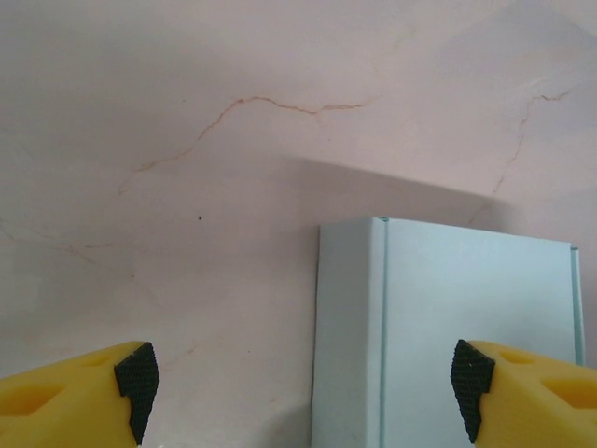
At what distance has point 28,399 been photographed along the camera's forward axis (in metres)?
0.071

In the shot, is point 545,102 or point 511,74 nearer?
point 511,74

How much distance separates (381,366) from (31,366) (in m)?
0.119

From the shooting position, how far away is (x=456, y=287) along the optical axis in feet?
0.520

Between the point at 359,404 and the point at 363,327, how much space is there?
0.094 ft

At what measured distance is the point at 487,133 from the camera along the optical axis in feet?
0.805

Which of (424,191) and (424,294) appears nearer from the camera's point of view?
(424,294)

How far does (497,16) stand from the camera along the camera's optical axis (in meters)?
0.263

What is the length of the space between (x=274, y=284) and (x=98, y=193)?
7.7cm

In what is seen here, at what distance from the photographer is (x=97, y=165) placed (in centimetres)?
12.9

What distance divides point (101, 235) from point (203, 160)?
0.048 meters

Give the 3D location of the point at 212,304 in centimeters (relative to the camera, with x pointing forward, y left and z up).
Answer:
(14.6, 3.4, -3.2)

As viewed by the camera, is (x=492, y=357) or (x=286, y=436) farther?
(x=286, y=436)

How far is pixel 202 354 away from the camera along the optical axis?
142 mm

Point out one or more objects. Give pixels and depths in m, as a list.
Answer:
- paper box (448, 327): 0.154 m
- table (187, 141): 0.146 m

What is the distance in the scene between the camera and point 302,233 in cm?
16.9

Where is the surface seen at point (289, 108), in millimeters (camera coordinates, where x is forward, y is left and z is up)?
(170, 4, 53)

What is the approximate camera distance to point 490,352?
0.081 m
